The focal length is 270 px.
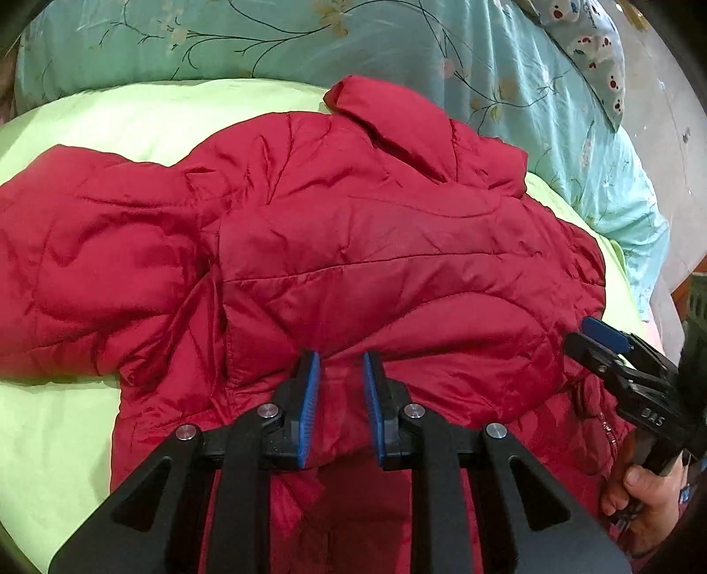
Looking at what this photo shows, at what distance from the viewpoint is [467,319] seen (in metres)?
0.120

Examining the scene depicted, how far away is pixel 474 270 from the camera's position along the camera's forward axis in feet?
0.422

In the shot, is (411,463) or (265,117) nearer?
(411,463)

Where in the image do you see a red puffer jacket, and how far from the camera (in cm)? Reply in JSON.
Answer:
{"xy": [354, 247], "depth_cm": 11.5}

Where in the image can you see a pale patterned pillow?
(588, 49)

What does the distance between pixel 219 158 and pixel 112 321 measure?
0.382ft

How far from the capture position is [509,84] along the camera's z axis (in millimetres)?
252

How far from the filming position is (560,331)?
0.131 m

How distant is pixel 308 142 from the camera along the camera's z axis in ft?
0.563

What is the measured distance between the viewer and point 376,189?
0.173 meters

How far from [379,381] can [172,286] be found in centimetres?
9.2

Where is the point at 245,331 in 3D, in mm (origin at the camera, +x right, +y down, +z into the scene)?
(-37, 17, 100)

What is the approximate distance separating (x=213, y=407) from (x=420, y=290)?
105mm

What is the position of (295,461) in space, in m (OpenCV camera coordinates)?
(-0.012, 0.046, 0.062)

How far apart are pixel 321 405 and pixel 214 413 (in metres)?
0.047

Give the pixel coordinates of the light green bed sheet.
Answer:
[133,111]

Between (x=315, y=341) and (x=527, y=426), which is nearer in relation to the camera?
(x=315, y=341)

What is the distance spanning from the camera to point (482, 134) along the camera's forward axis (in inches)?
13.03

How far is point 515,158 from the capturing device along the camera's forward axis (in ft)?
0.860

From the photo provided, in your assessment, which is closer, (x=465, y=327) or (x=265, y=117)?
(x=465, y=327)
